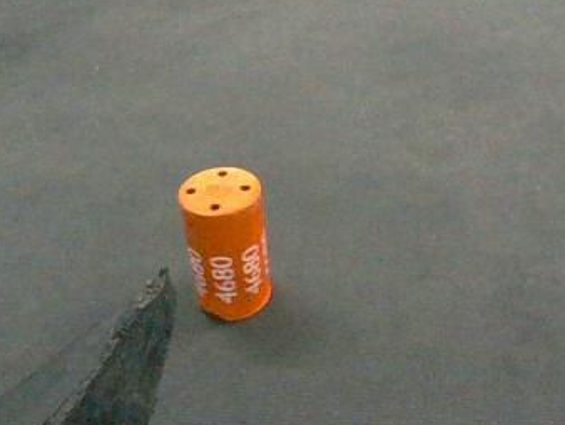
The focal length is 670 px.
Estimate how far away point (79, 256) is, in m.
0.439
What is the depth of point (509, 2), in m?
0.924
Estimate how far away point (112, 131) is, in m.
0.586
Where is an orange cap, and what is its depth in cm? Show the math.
Location: (224, 243)
Endpoints: (215, 168), (242, 320)
Apparent size = sqrt((242 - 215)**2 + (320 - 168)**2) = 154 px
True size ~ 9.0 cm
Depth = focal length * true size / apparent size = 670 * 9.0 / 154 = 39.2 cm
